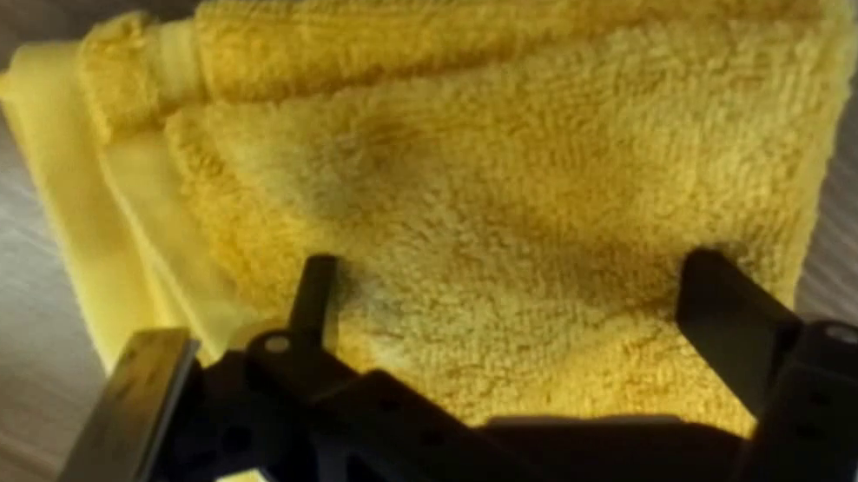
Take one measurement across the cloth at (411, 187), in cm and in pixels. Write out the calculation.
Real size ≈ 18.3 cm
Opposite edges: (31, 173), (817, 204)
Size in pixels = √((817 - 31)² + (204 - 173)²) = 787 px
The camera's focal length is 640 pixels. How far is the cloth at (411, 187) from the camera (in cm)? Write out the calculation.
Distance from the camera = focal length · real size / size in pixels = 640 · 18.3 / 787 = 14.9 cm
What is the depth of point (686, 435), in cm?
9.3
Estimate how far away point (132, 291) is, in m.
0.164
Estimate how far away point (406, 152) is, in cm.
14.6
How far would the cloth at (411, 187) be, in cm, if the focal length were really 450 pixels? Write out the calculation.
Distance from the camera = focal length · real size / size in pixels = 450 · 18.3 / 787 = 10.5 cm
